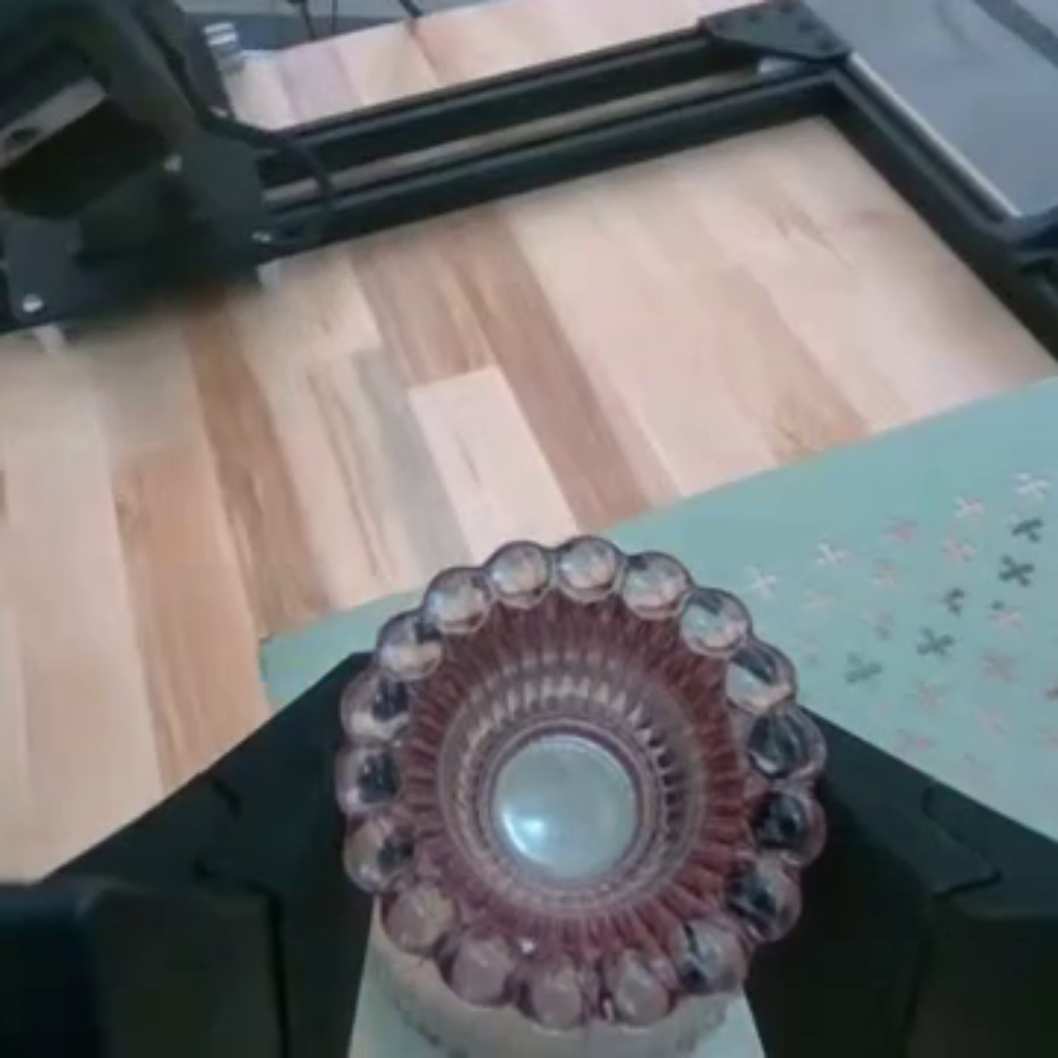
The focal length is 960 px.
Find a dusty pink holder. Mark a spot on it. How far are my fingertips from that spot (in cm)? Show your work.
Where the fingertips would meet: at (542, 699), depth ≈ 10.9 cm
Dusty pink holder: at (580, 762), depth ≈ 7.6 cm
Ahead = object depth - fingertip depth = 7.6 - 10.9 = -3.3 cm
Right of the fingertips ≈ 0.0 cm
Down from the fingertips ≈ 0.0 cm
Distance = √(ahead² + right² + down²) = √((-3.3)² + 0.0² + 0.0²) = 3.3 cm
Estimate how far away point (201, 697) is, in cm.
35.0
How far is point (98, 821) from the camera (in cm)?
32.6
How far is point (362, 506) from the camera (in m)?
0.392
